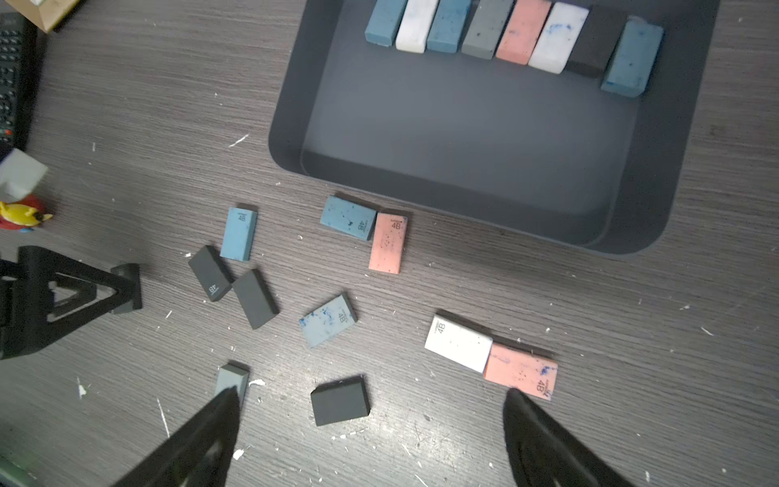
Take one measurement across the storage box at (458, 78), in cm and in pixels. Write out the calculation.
Actual span ≈ 27.3 cm
Opposite edges: (295, 40), (688, 133)
Span in the image = √((688 − 295)² + (133 − 40)²) = 404 px
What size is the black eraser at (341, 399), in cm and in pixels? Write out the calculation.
Actual span ≈ 4.8 cm
Opposite edges: (312, 406), (368, 394)
Span in the image = √((368 − 312)² + (406 − 394)²) = 57 px
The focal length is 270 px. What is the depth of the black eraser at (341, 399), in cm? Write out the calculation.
Distance from the camera = focal length × actual span / span in the image = 270 × 4.8 / 57 = 22.7 cm
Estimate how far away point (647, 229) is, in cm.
16.6
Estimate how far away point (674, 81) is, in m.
0.174
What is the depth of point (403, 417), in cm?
21.6
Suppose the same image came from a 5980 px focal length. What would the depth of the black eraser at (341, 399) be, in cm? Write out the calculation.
Distance from the camera = focal length × actual span / span in the image = 5980 × 4.8 / 57 = 503.6 cm
